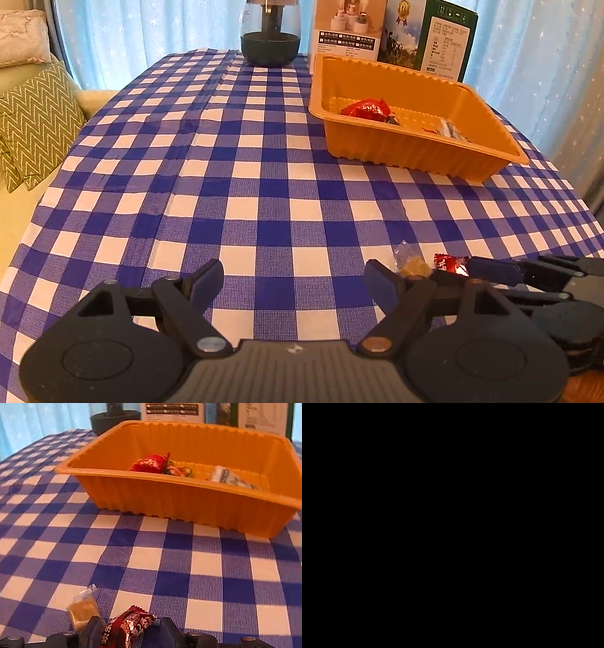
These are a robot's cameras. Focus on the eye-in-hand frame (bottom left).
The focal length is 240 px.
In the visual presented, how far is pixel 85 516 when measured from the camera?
28.7 centimetres

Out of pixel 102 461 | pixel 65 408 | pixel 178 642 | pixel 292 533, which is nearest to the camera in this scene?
pixel 178 642

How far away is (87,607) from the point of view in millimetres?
166

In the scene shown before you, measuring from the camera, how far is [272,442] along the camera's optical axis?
333mm

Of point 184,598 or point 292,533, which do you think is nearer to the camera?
point 184,598

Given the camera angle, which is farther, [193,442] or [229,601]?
[193,442]

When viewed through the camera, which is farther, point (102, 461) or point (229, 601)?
point (102, 461)

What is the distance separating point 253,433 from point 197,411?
17.0 centimetres

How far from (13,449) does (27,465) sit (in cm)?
88.9

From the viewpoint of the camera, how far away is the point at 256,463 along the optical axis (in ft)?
1.167

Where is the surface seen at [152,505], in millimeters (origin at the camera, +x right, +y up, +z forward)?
(2, 21, 265)

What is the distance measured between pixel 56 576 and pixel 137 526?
0.329 ft

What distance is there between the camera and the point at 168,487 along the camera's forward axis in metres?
0.232

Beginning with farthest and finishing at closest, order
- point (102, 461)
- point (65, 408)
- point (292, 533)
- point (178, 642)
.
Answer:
1. point (65, 408)
2. point (102, 461)
3. point (292, 533)
4. point (178, 642)

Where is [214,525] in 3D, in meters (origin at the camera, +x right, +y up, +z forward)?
(0.068, 0.001, 0.258)

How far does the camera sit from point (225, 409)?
408 mm

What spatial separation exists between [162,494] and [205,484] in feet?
0.171

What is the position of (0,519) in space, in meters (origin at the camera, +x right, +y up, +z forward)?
(-0.208, 0.016, 0.302)

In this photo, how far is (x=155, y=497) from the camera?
9.88 inches

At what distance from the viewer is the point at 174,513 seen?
0.865ft

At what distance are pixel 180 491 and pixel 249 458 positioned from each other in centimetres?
19.1

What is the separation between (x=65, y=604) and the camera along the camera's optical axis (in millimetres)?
183
